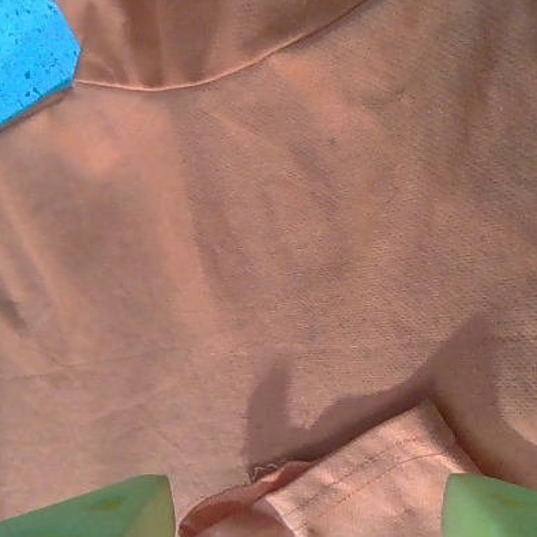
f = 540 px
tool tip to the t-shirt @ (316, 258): 12.3cm
